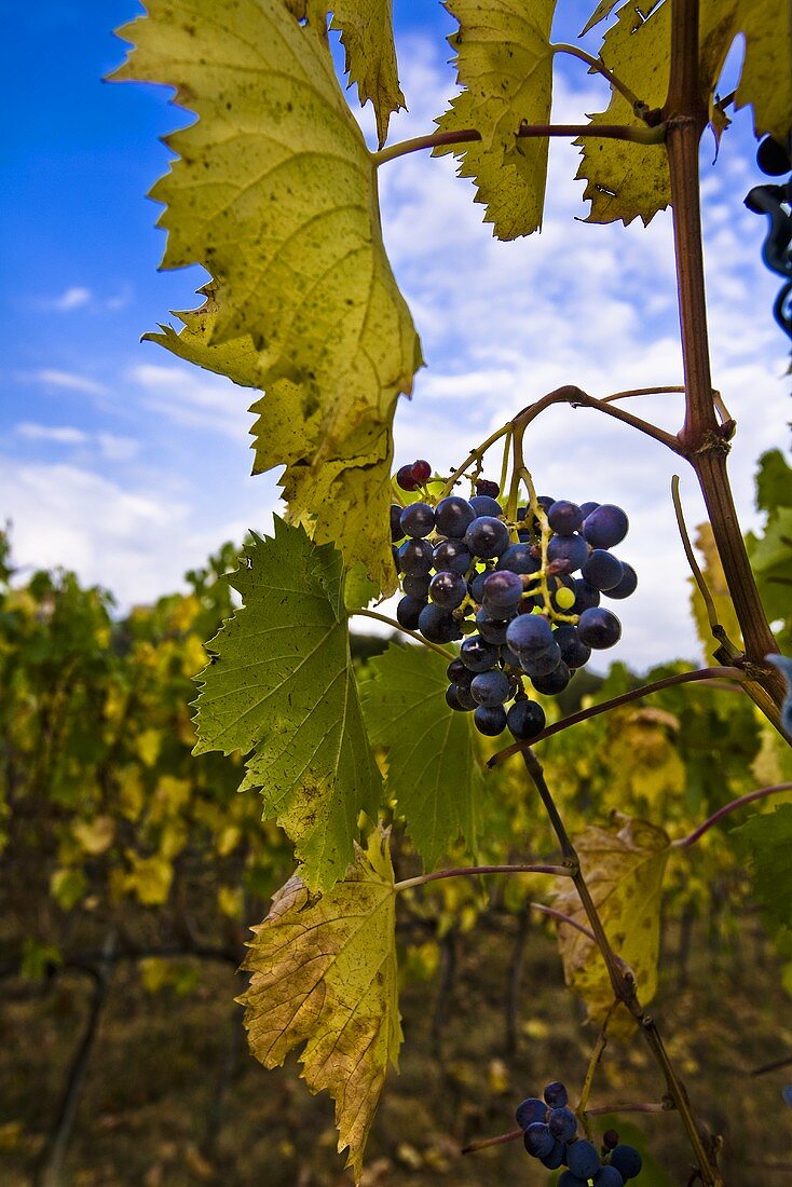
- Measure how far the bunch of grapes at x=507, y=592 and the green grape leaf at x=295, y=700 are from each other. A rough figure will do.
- around 85 mm
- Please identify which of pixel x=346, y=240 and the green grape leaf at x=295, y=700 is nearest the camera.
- pixel x=346, y=240
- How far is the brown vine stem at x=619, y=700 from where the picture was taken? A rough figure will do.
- around 335 mm
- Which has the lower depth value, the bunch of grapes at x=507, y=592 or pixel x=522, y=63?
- the bunch of grapes at x=507, y=592
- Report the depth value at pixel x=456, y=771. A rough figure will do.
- around 428 mm
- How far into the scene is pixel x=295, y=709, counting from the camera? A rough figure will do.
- around 338 mm
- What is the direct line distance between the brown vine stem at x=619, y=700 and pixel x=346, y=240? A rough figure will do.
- around 171 mm
